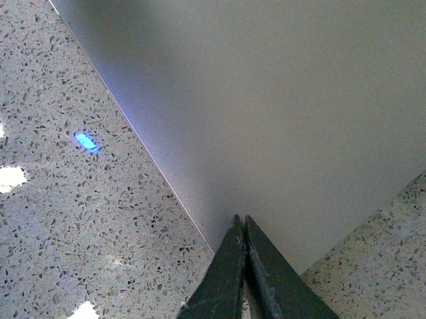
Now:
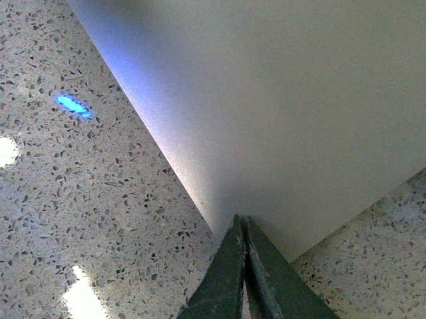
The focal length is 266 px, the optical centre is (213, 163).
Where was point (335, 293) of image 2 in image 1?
hidden
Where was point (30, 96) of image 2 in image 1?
[58, 137]
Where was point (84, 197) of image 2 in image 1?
[102, 220]
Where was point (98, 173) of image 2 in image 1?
[113, 199]
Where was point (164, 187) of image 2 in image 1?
[168, 210]
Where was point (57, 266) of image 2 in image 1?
[79, 278]
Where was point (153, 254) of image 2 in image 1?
[159, 267]
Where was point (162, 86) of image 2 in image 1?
[165, 128]
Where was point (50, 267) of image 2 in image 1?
[73, 279]
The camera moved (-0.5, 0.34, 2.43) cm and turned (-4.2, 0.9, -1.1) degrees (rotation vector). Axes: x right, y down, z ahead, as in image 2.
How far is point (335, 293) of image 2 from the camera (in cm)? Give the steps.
Same point in image 1: hidden, so can't triangulate
Depth by eye ≈ 11.7 cm
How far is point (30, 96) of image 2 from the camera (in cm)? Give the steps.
Same point in image 1: (58, 137)
Lens distortion: small
Corrected for the turn = (58, 137) rotated by (4.2, -0.9, 1.1) degrees = (51, 114)
Disparity in x = 51 - 30 = 21 px
Pixels from centre = 51 - 213 = -162 px
Depth = (focal length × move right - pixels from centre × move ahead) / disparity = (266 × (-0.5) - (-162) × 2.43) / 21 = (-133 - (-393.66)) / 21 = 260.66 / 21 = 12.4 cm
